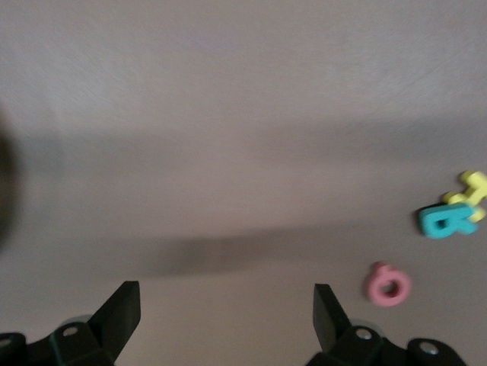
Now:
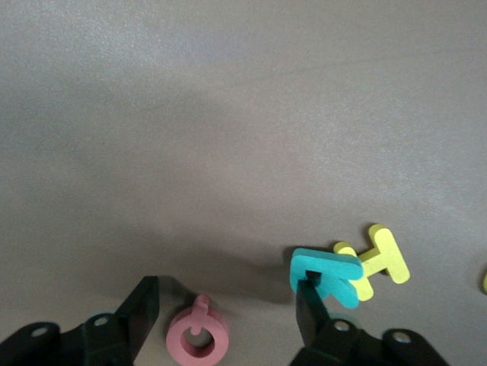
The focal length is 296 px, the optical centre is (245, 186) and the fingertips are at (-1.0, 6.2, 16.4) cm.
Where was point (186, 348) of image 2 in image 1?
[383, 295]
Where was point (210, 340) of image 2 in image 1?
[396, 285]
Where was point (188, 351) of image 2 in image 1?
[385, 296]
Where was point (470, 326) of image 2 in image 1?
out of view
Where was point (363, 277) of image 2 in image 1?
[475, 211]
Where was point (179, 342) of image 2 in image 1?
[377, 293]
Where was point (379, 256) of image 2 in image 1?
[479, 189]
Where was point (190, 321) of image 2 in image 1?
[379, 278]
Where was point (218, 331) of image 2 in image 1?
[400, 277]
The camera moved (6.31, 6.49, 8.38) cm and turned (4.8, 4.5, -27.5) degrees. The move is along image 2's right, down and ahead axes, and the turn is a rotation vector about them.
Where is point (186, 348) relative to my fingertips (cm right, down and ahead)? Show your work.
Same point in image 1: (383, 295)
Lens distortion: small
Corrected for the turn = (383, 295) rotated by (-4.8, -4.5, 27.5) degrees = (290, 368)
Disparity in x = 290 - 186 = 104 px
Pixels from centre = 290 - 245 = 45 px
Depth = (focal length * move right - pixels from centre * move ahead) / disparity = (296 * 6.31 - 45 * 8.38) / 104 = (1867.76 - 377.1) / 104 = 1490.66 / 104 = 14.3 cm
Right of the camera = (x - centre x) * depth / focal length = (186 - 245) * 14.3 / 296 = -2.9 cm
Down from the camera = (y - centre y) * depth / focal length = (348 - 186) * 14.3 / 296 = 7.8 cm
Offset = (right, down, depth) - fingertips = (-2.9, 7.8, 14.3) - (-1.0, 6.2, 16.4) = (-1.9, 1.6, -2.1) cm
Is that point where the fingertips would close? maybe
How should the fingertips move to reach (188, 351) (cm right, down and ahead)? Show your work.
Same point in image 1: (385, 296)
Lens distortion: small
Corrected for the turn = (385, 296) rotated by (-4.8, -4.5, 27.5) degrees = (291, 370)
Disparity in x = 291 - 188 = 103 px
Pixels from centre = 291 - 245 = 46 px
Depth = (focal length * move right - pixels from centre * move ahead) / disparity = (296 * 6.31 - 46 * 8.38) / 103 = (1867.76 - 385.48) / 103 = 1482.28 / 103 = 14.4 cm
Right of the camera = (x - centre x) * depth / focal length = (188 - 245) * 14.4 / 296 = -2.8 cm
Down from the camera = (y - centre y) * depth / focal length = (351 - 186) * 14.4 / 296 = 8.0 cm
Offset = (right, down, depth) - fingertips = (-2.8, 8.0, 14.4) - (-1.0, 6.2, 16.4) = (-1.8, 1.8, -2.0) cm
Is that point where the fingertips would close? maybe
